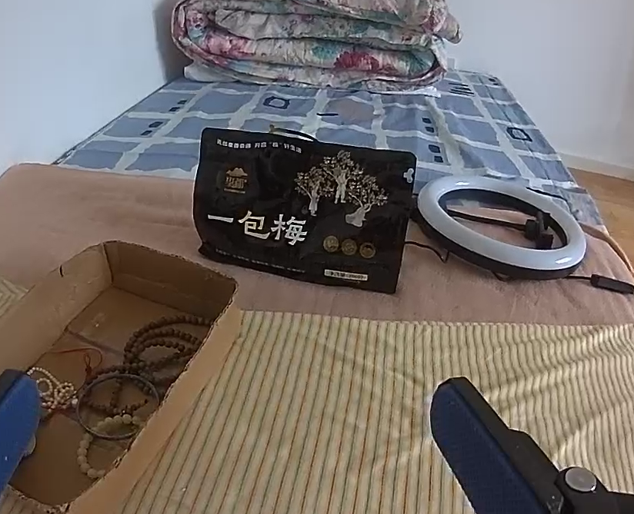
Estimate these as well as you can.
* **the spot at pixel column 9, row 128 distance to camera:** 64.5 cm
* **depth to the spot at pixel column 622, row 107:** 152.1 cm
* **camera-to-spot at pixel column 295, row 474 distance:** 33.1 cm
